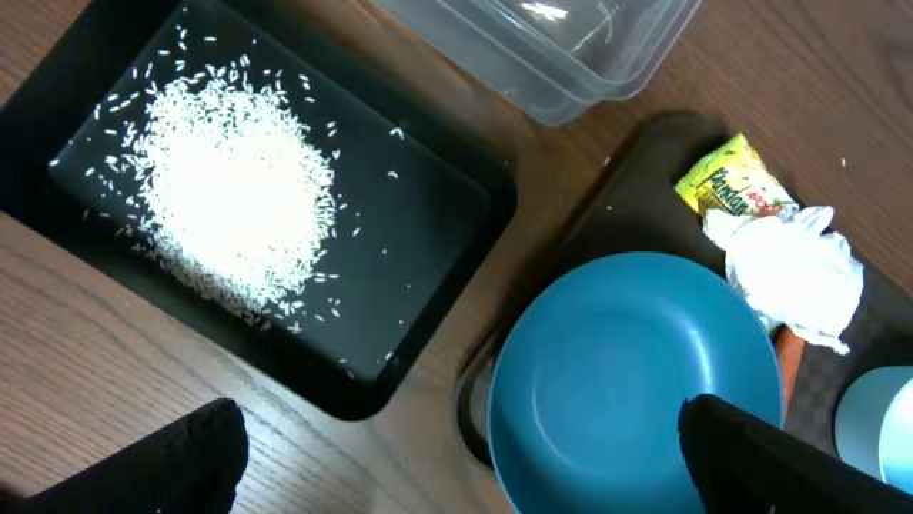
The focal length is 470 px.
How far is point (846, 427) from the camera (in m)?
0.354
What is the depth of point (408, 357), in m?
0.314
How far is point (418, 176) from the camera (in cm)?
32.4
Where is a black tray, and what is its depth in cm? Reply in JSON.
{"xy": [432, 214], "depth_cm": 32.5}
